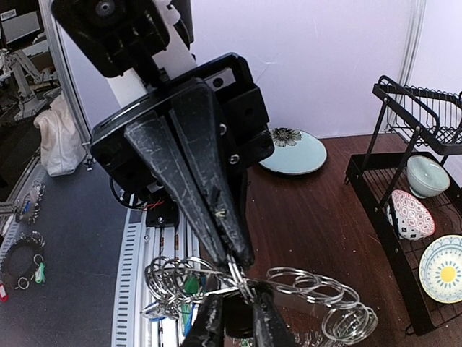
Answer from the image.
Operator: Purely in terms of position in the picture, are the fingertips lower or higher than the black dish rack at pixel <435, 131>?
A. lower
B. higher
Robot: A. lower
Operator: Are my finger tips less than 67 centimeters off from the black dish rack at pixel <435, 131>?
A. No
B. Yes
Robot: B. Yes
